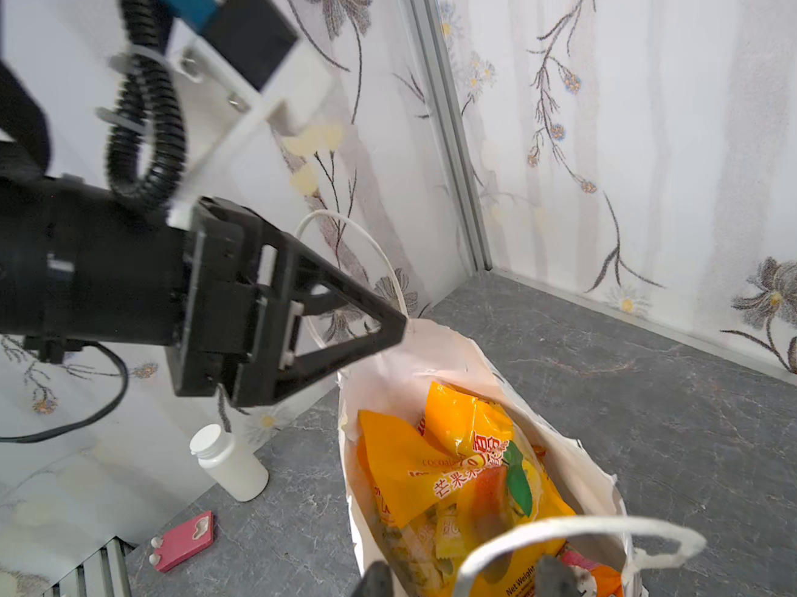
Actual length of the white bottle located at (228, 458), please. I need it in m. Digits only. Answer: 0.113
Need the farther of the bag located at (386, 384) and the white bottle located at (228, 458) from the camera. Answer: white bottle
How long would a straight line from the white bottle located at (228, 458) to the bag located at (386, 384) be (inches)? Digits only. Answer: 12.1
